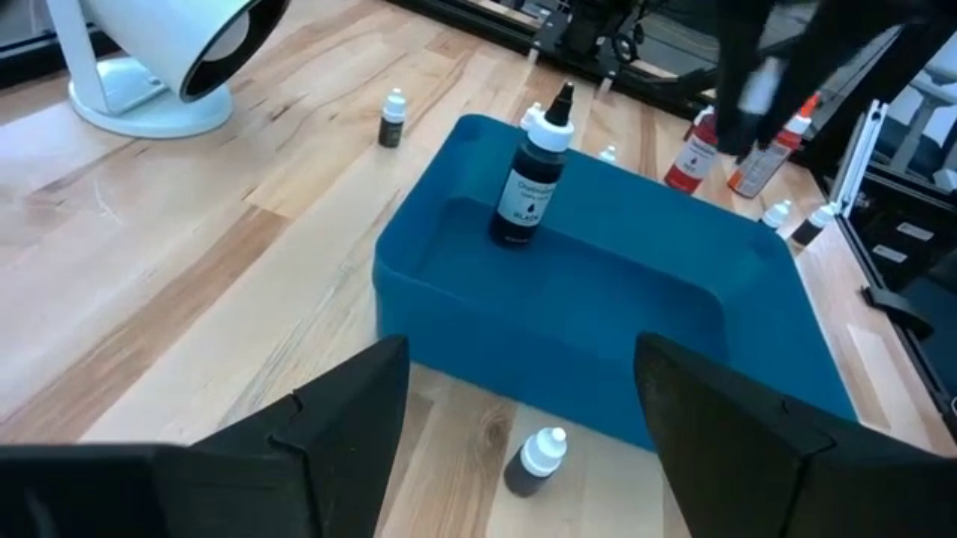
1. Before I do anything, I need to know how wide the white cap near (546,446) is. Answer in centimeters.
1.7 centimetres
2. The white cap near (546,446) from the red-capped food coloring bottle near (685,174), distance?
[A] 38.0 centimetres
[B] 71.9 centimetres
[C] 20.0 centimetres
A
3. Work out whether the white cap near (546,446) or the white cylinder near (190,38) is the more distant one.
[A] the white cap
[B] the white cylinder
B
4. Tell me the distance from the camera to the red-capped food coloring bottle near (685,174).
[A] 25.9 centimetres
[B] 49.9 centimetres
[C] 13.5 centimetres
B
